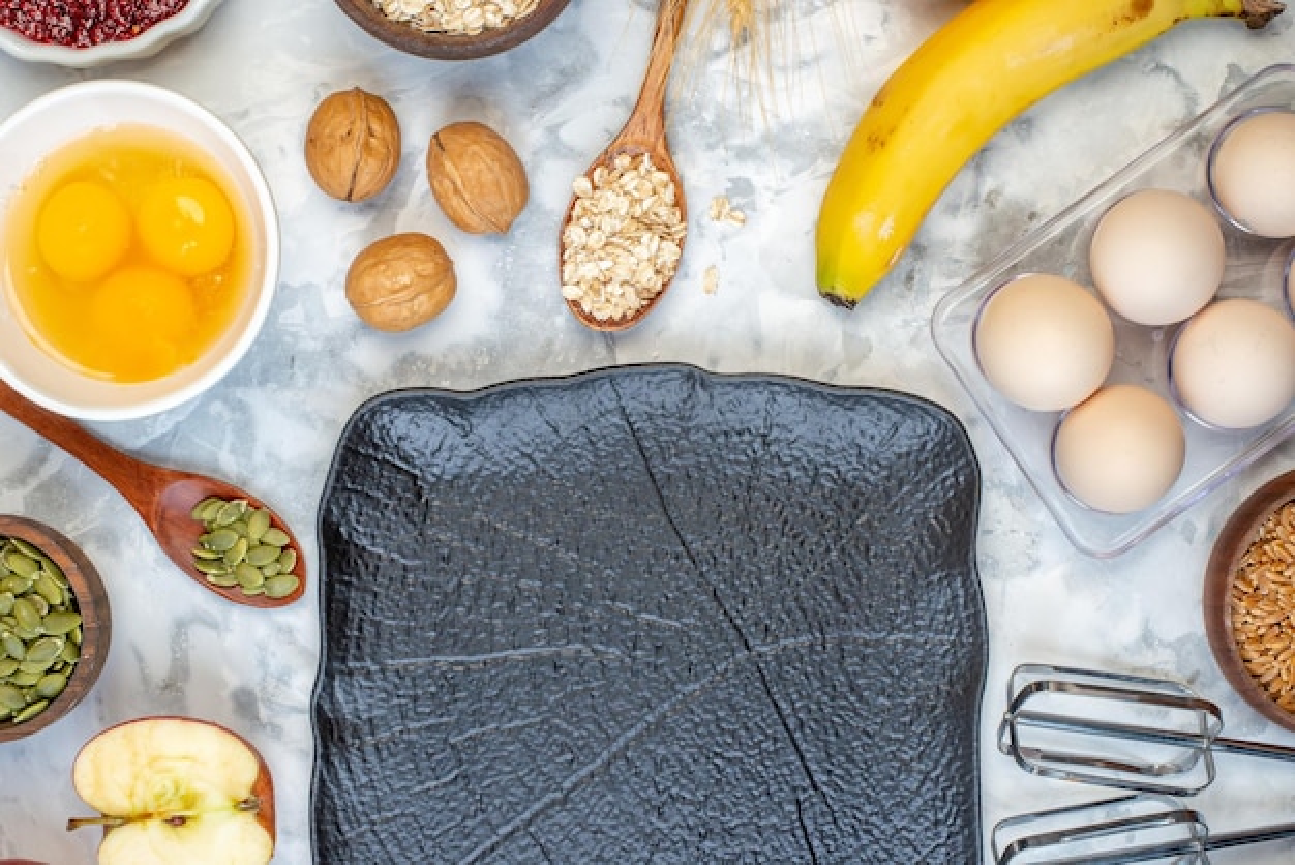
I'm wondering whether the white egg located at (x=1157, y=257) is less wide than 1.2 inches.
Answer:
No.
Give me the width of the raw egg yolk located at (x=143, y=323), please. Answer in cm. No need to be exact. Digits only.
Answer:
3
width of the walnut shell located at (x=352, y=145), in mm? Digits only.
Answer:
30
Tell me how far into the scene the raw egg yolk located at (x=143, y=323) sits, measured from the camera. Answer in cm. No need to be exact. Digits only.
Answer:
75
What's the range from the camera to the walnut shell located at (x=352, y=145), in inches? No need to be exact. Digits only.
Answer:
30
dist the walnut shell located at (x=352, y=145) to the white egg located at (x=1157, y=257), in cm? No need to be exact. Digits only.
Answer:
26
